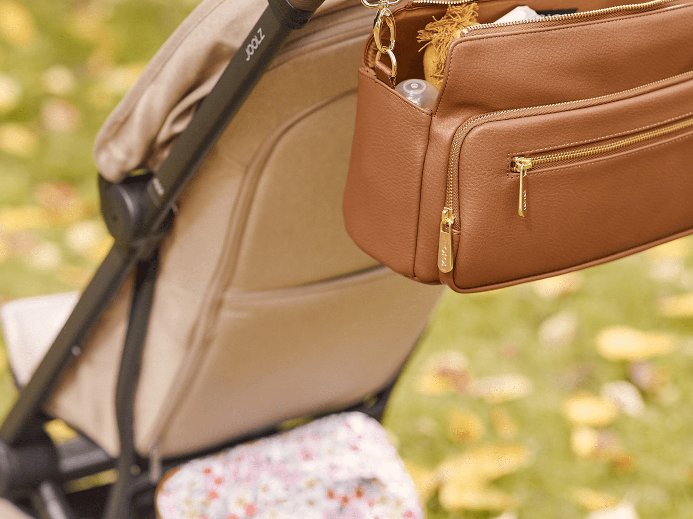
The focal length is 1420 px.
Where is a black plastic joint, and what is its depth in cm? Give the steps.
Location: (131, 214)
Edge pixels: (102, 177), (150, 254)
Size in pixels = sqrt((150 - 102)^2 + (254 - 177)^2) = 91 px
Physical size ≈ 7.7 cm
Depth = focal length * physical size / size in pixels = 1420 * 7.7 / 91 = 120.2 cm
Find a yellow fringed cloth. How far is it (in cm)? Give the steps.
Location: (443, 39)
Edge pixels: (425, 79), (463, 4)
Size in pixels = sqrt((463 - 425)^2 + (79 - 4)^2) = 84 px
Physical size ≈ 6.2 cm
Depth = focal length * physical size / size in pixels = 1420 * 6.2 / 84 = 104.8 cm
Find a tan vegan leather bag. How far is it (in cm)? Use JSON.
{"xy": [567, 125], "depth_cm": 104.4}
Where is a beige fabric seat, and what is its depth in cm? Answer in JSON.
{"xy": [285, 202], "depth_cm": 119.2}
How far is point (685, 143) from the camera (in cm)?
111.8
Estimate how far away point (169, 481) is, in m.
1.342
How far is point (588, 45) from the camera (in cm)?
103.2
